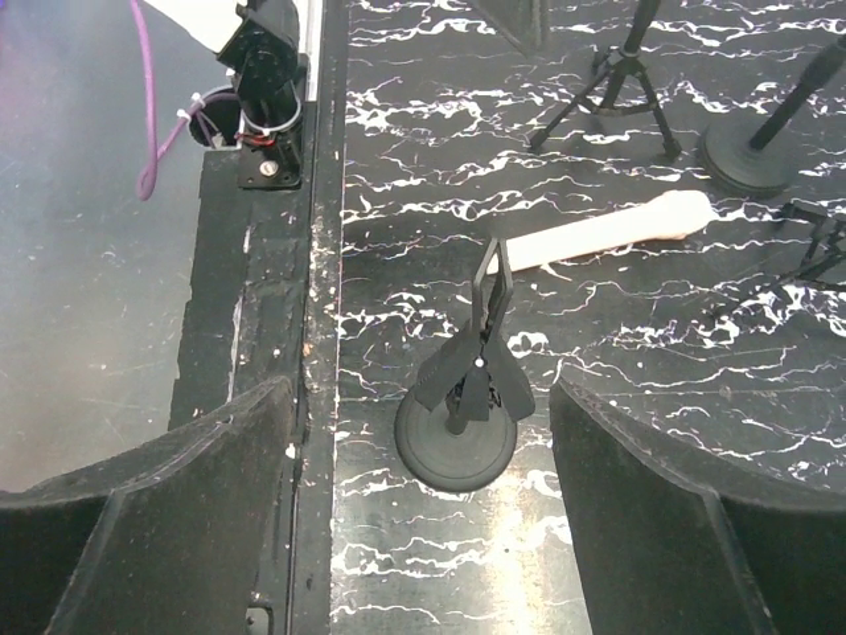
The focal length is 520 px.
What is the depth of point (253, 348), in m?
0.51
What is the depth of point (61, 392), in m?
0.49
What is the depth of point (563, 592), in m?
0.42
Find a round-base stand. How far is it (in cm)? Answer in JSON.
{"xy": [742, 171], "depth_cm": 55.9}
